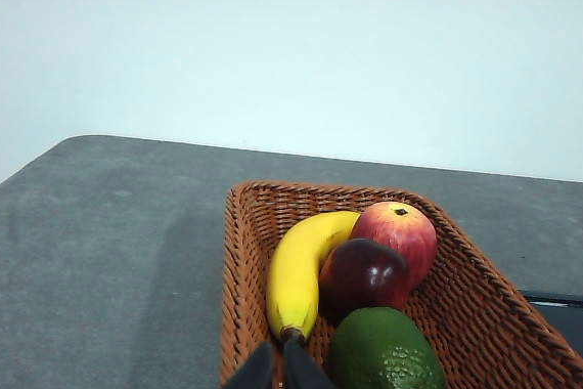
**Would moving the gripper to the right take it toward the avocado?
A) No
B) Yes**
B

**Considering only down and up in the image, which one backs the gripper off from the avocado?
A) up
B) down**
A

